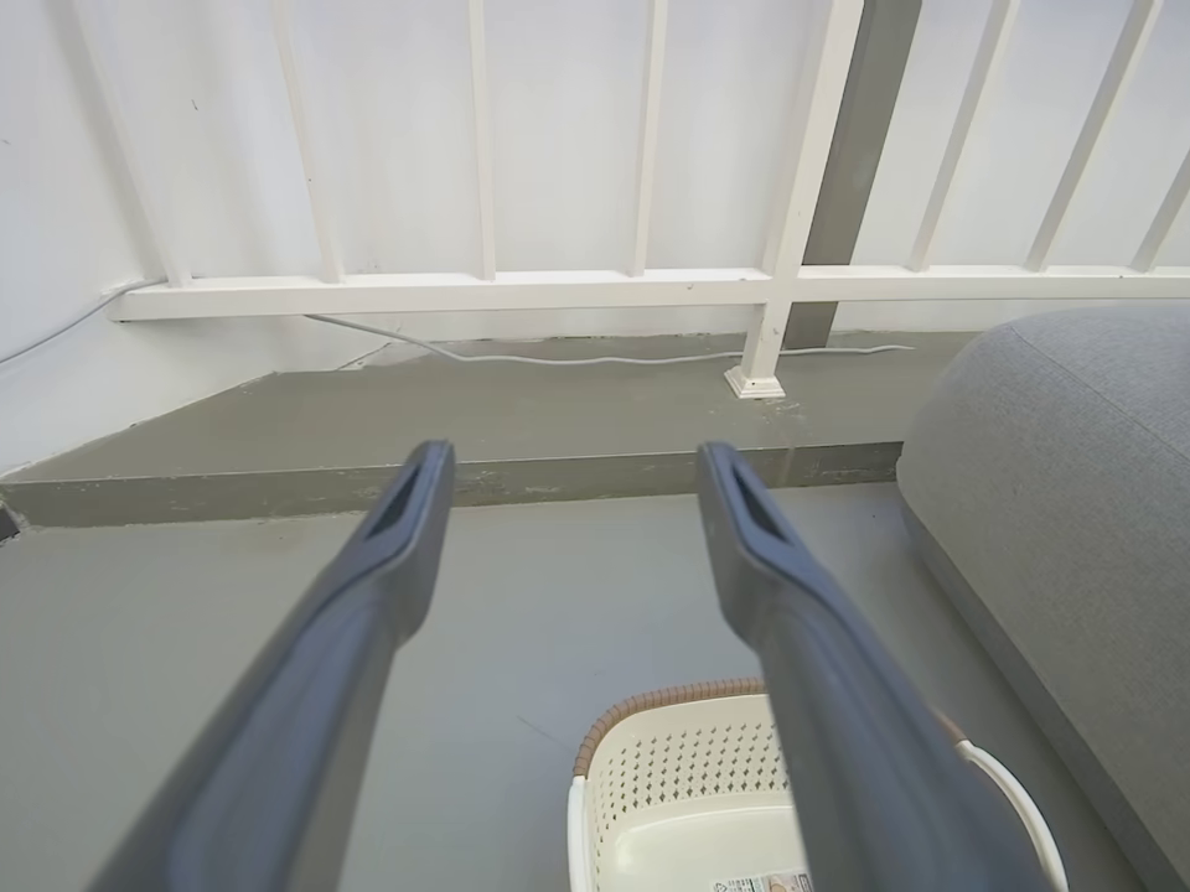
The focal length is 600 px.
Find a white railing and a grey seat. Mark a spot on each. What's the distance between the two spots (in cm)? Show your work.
White railing: at (782, 283), depth ~ 80.7 cm
Grey seat: at (1124, 491), depth ~ 42.9 cm
Gap across the image ~ 26.6 cm
Depth gap = 80.7 - 42.9 = 37.8 cm
Straight-line distance = sqrt(gap across the image**2 + depth gap**2) = sqrt(26.6**2 + 37.8**2) = 46.2 cm
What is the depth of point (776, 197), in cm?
77.1
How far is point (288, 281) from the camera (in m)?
0.754
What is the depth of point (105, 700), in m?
0.579
